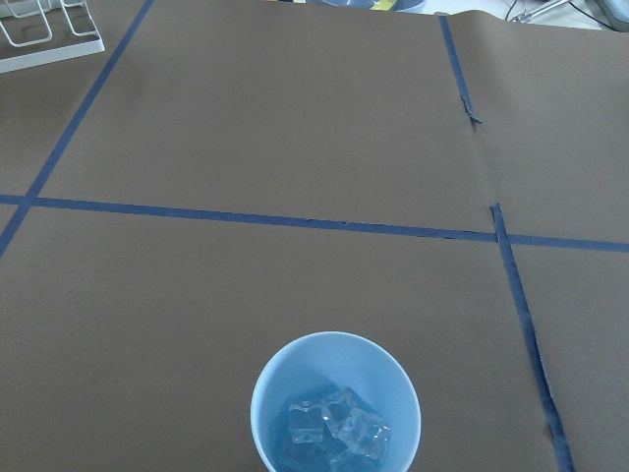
Say which is nearer to the lens: point (x=36, y=436) or point (x=169, y=93).
Closer: point (x=36, y=436)
Along the viewing direction, how far away is point (x=508, y=185)? Give it in centimeters. Round it.
About 43cm from the camera.
Distance of point (x=289, y=223) from camera < 20cm?
nope
Distance of point (x=501, y=252) relative to point (x=36, y=436)? Give it in centimeters. Round it.
Around 35cm, point to point.
What distance separates point (x=309, y=383) from point (x=508, y=185)? Give it in centimeters. Round it.
About 29cm, straight-line.
Depth estimate for point (x=64, y=184), please. Give it in centimeters. Round it.
Somewhere near 40cm.
